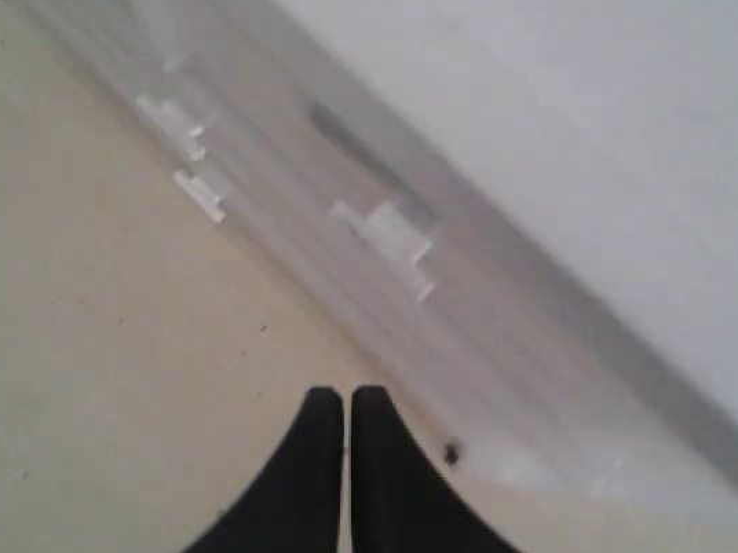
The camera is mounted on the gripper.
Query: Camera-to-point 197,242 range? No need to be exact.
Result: The depth at point 197,242 is 0.34 metres.
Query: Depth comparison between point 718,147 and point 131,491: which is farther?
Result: Measured from the camera, the farther of point 718,147 and point 131,491 is point 131,491.
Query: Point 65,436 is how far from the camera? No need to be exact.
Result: Seen from the camera, point 65,436 lies at a depth of 0.31 metres.
